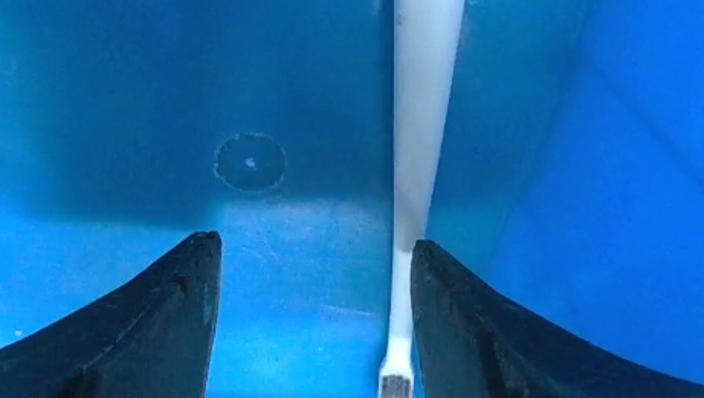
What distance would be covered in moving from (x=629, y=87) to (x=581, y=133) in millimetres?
17

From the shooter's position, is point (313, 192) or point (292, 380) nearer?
point (313, 192)

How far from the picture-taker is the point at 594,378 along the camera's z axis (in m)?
0.074

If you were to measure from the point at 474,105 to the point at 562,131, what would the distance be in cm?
2.0

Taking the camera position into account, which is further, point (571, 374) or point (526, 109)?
point (526, 109)

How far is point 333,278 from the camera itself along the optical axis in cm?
17.1

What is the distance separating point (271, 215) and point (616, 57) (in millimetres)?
82

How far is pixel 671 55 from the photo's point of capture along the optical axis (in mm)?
112

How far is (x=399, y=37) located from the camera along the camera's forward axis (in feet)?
0.418

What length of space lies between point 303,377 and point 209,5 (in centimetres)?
11.4

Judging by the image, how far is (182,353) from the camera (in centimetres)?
11.4

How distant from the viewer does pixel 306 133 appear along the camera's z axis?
5.69 inches

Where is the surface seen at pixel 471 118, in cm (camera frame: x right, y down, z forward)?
(2.6, -1.8, 14.7)

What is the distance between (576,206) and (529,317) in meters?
0.047

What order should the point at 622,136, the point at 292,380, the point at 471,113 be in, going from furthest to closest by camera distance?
the point at 292,380 > the point at 471,113 > the point at 622,136

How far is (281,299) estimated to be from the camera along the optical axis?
17.4 cm

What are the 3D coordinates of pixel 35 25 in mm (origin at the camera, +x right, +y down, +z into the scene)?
(-62, -34, 126)

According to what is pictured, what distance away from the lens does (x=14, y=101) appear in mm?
135

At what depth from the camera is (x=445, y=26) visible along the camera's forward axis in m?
0.125

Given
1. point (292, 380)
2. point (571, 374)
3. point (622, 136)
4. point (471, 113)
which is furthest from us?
point (292, 380)

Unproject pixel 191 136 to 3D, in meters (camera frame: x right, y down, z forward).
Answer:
(-0.035, -0.014, 0.143)
